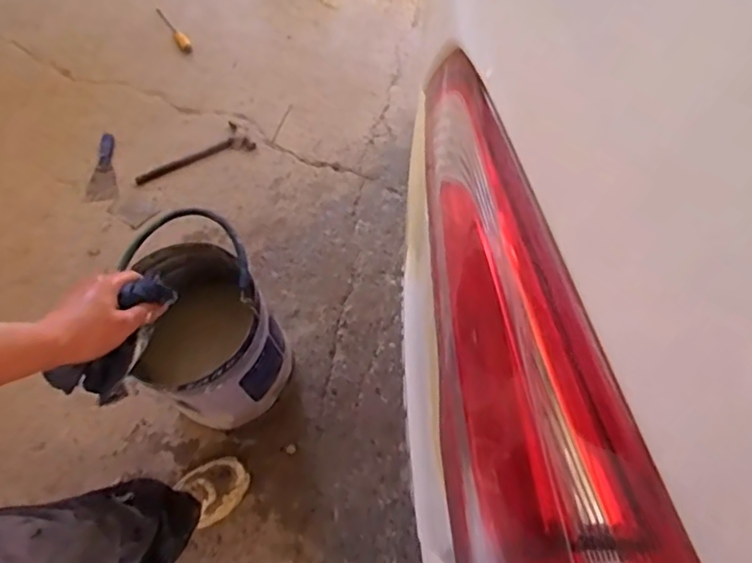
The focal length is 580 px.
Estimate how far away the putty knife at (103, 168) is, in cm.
159.2
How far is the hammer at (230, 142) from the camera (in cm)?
158.6
